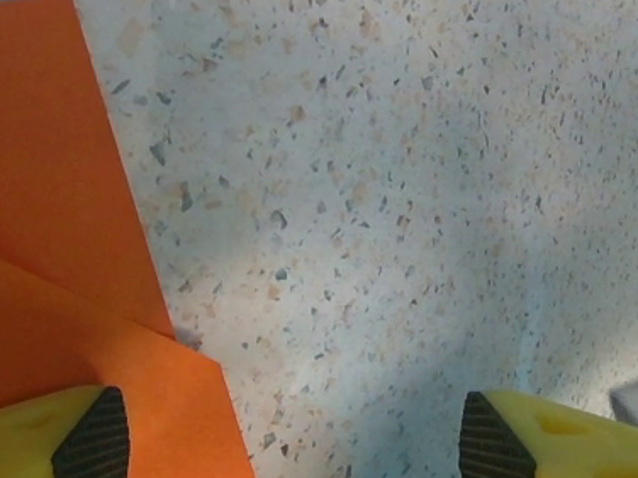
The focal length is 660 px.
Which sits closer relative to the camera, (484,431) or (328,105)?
(484,431)

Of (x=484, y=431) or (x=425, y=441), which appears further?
(x=425, y=441)

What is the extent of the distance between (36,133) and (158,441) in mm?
50

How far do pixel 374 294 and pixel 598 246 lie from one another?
0.136m

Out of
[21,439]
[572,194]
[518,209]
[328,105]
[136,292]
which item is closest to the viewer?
[21,439]

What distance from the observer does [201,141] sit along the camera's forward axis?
0.342 feet

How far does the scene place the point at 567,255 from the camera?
0.744 ft

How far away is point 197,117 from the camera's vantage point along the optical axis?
0.103m

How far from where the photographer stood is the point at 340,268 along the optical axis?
0.136 metres

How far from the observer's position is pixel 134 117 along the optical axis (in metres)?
0.094

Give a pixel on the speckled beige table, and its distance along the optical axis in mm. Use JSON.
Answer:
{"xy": [470, 26], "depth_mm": 159}

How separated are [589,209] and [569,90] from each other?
0.160 ft

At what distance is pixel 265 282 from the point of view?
12.1 centimetres

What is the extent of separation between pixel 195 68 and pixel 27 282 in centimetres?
4.1

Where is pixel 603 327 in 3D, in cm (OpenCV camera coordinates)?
(11.0, 3.4, 26.5)

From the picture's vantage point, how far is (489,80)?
0.557 ft

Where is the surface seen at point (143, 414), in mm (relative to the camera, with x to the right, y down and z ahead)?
(-26, 26, 99)

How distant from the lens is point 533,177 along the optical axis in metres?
0.199
